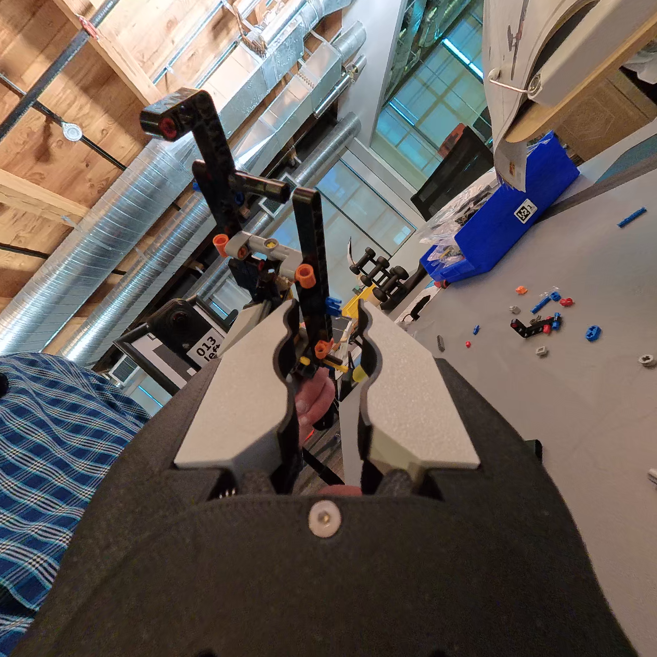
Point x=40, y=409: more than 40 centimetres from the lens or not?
No

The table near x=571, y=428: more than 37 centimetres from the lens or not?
No

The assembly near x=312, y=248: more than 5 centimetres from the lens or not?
Yes

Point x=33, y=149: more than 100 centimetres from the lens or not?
Yes

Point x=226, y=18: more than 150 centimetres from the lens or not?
Yes

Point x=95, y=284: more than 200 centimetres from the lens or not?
Yes

